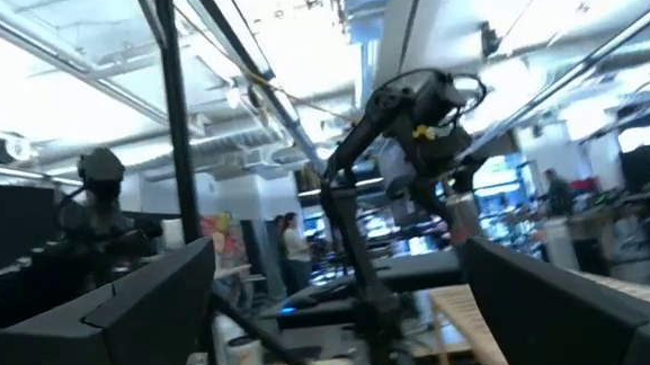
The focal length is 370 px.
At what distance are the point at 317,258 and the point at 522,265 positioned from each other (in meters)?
4.93

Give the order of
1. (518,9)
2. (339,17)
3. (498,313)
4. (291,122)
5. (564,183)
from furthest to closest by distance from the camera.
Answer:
(564,183)
(291,122)
(518,9)
(339,17)
(498,313)

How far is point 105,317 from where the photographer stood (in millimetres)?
60

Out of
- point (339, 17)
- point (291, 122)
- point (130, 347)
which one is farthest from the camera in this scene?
point (291, 122)

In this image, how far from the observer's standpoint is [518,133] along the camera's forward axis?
524.9 cm

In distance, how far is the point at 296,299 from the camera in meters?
1.32

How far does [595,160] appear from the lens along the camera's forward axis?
4832 millimetres

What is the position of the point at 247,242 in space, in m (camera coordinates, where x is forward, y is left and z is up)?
(5.150, 1.112, -0.858)

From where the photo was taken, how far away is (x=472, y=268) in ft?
0.35

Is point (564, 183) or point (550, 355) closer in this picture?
point (550, 355)

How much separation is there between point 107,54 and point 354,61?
7.956 ft

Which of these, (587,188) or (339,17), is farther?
(587,188)

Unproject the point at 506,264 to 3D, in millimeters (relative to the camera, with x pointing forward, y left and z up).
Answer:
(90, -44, -20)

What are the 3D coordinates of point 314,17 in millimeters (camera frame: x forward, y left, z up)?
(3261, 95, 1467)

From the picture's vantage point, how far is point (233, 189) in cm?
544.7

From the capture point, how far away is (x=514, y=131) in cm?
528.3

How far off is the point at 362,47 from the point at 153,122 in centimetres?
268.6

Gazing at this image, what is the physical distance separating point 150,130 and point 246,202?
1.65 metres

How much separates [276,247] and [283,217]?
42.7cm

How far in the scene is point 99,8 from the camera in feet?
9.24

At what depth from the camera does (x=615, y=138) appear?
478.1 cm

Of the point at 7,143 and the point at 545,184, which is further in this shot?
the point at 545,184

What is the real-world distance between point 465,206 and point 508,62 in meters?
4.51
